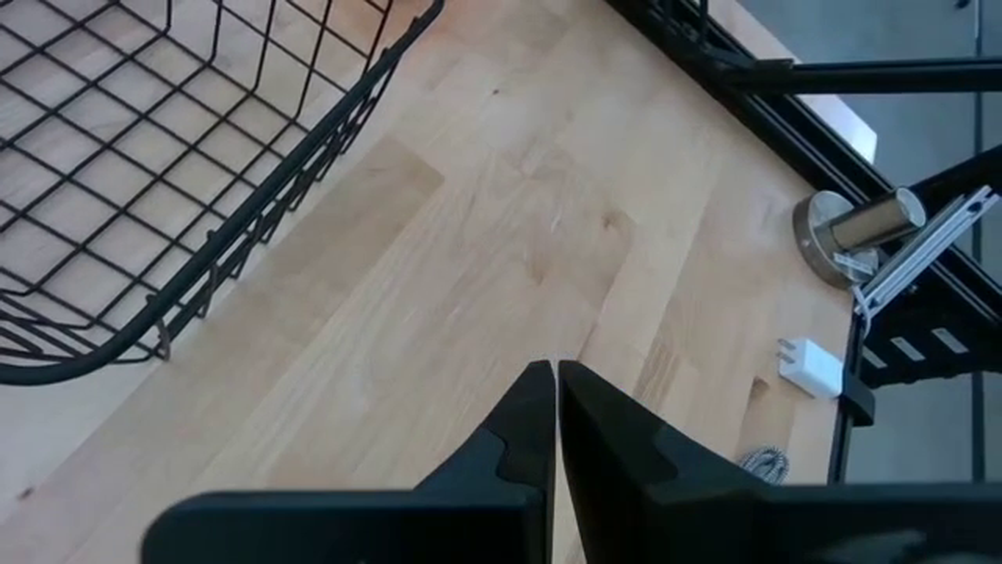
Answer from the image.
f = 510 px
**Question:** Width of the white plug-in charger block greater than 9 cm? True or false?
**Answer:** False

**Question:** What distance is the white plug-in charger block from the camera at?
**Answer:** 39.8 cm

